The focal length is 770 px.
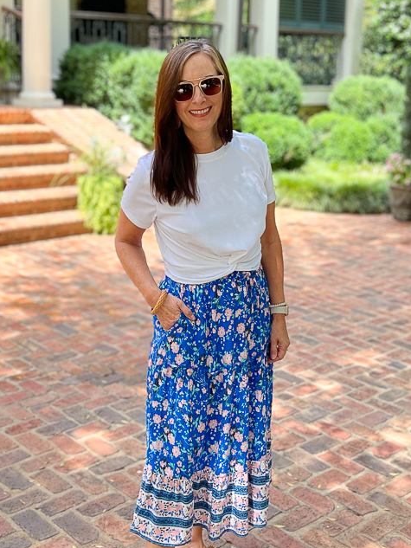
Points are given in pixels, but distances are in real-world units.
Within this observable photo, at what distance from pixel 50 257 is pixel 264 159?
15.4 ft

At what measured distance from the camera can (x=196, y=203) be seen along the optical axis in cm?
218

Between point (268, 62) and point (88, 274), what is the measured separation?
619 centimetres

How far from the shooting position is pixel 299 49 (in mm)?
13561

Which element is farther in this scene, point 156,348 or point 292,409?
point 292,409

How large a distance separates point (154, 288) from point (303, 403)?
2091mm

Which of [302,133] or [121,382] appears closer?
[121,382]

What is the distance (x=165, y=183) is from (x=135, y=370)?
2410 mm

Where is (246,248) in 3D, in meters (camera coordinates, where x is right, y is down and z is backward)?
(0.12, -0.07, -2.22)

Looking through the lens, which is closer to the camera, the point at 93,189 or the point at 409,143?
the point at 93,189

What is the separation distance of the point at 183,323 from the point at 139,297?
11.4 ft

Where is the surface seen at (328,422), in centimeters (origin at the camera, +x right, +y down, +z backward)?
(61, 74, -388)

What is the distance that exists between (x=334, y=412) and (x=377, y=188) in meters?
5.88

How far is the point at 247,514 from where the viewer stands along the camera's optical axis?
240 centimetres

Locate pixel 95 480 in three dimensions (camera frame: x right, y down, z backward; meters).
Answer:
(-0.46, 0.87, -3.26)

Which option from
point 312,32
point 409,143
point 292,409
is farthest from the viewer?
point 312,32

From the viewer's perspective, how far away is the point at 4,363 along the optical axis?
4453 millimetres

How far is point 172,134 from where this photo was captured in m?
2.16

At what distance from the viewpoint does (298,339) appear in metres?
5.01

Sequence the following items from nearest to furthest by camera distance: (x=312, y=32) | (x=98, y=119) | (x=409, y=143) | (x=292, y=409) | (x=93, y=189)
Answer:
(x=292, y=409), (x=93, y=189), (x=98, y=119), (x=409, y=143), (x=312, y=32)

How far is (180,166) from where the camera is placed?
2160mm

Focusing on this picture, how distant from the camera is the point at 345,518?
3079mm

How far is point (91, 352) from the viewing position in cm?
466
